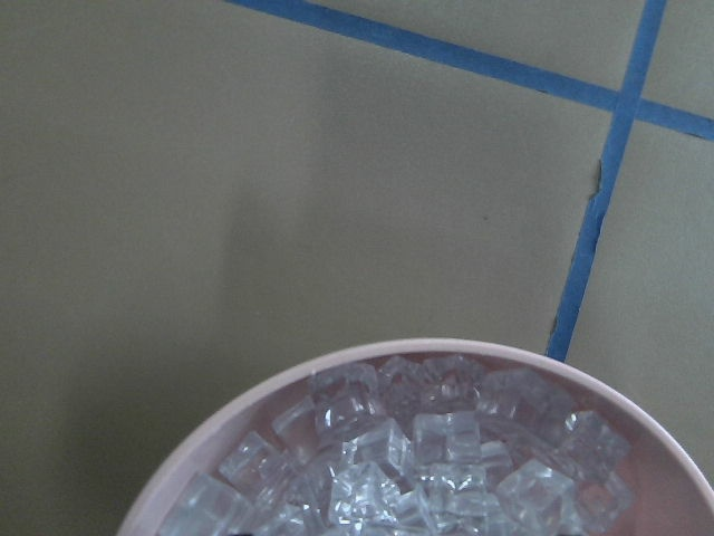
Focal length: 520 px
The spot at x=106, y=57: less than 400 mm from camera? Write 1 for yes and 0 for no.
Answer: 1
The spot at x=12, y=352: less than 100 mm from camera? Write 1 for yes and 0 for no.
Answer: 0
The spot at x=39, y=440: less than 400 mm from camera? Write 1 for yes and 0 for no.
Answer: 1
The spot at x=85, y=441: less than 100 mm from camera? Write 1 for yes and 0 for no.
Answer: 0
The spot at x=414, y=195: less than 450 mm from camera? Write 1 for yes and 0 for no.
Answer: 1
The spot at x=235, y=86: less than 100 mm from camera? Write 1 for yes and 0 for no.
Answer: 0
